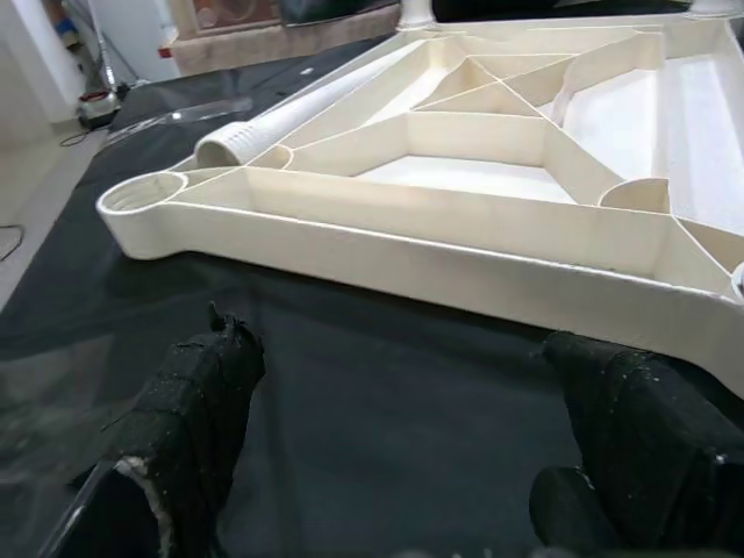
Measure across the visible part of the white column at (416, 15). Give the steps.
Real size: about 3.8 cm
Endpoints: (401, 15), (433, 15)
Apparent size = 433 - 401 = 32 px
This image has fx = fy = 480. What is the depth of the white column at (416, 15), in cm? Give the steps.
Distance from the camera = focal length * real size / apparent size = 480 * 3.8 / 32 = 57.0 cm
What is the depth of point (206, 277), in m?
0.27
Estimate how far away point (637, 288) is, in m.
0.15
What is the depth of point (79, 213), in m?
0.37
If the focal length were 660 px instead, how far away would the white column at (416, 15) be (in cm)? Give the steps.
Distance from the camera = focal length * real size / apparent size = 660 * 3.8 / 32 = 78.4 cm
